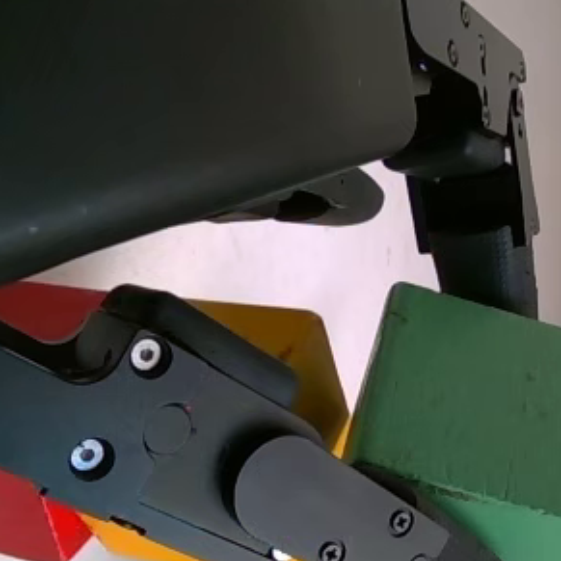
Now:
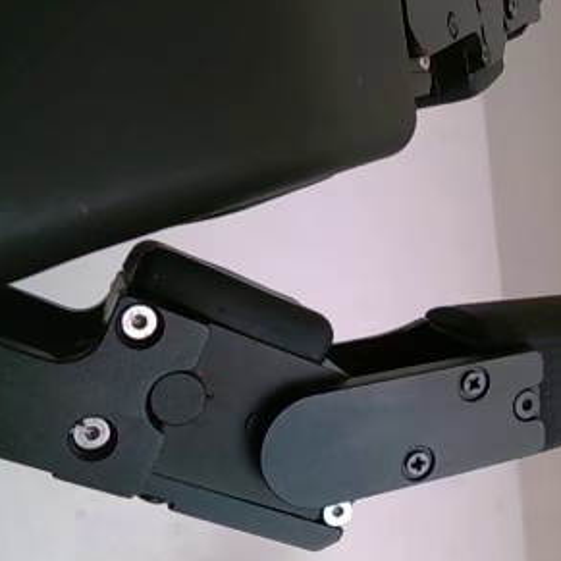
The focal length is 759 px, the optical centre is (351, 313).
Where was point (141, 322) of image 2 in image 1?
moved
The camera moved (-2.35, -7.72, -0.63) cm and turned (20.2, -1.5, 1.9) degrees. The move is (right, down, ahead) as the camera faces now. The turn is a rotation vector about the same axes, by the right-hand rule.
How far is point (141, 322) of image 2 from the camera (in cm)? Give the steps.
In image 1: it moved, so can't triangulate
Depth ≈ 7.9 cm
